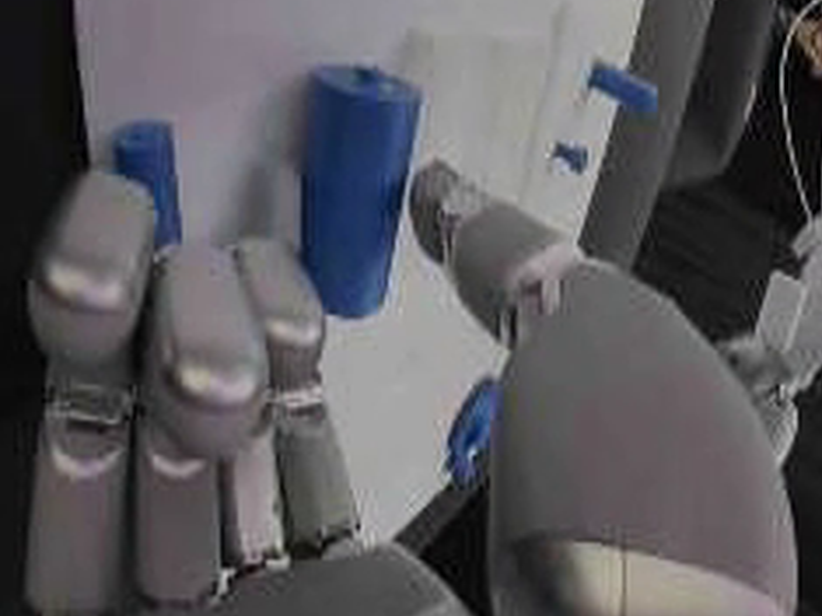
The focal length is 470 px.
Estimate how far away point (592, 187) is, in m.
0.389
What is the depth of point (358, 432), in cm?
25.0
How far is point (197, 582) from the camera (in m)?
0.084
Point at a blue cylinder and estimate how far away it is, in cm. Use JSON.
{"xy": [362, 124], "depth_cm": 12.9}
